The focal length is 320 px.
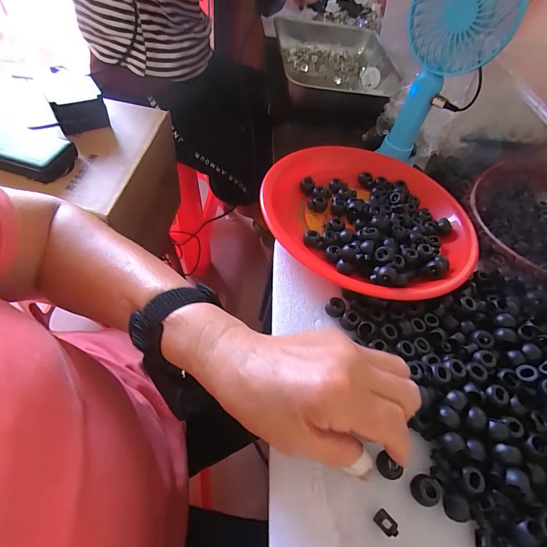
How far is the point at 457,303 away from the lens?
0.294 m

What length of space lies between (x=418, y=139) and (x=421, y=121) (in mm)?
28

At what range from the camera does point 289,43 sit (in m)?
0.597

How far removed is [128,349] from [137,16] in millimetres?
613

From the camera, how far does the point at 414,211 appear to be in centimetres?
37.2

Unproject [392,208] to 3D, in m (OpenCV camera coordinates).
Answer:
(0.137, -0.075, 0.368)

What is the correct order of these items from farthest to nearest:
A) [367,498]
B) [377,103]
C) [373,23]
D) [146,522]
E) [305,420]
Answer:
[373,23], [377,103], [146,522], [367,498], [305,420]

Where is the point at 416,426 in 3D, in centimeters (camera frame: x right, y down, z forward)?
(10.6, 11.3, 23.7)

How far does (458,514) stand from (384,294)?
0.155 meters

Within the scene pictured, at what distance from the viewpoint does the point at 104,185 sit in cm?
46.1

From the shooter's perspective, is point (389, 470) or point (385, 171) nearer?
point (389, 470)

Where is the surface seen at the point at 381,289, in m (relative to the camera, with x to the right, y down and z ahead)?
(0.093, 0.014, 0.278)

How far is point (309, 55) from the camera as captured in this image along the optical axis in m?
0.605

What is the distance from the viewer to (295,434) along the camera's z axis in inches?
7.00

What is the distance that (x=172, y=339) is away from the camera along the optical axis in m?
0.218

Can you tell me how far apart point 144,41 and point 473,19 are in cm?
59.5

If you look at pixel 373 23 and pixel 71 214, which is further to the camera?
pixel 373 23

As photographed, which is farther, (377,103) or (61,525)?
(377,103)

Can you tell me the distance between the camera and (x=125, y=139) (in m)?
0.521

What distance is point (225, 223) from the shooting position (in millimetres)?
1313

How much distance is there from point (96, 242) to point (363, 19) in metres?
0.757

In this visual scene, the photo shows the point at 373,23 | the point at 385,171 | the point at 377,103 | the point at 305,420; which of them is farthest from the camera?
the point at 373,23

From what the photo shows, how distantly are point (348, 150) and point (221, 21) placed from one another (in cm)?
88.8
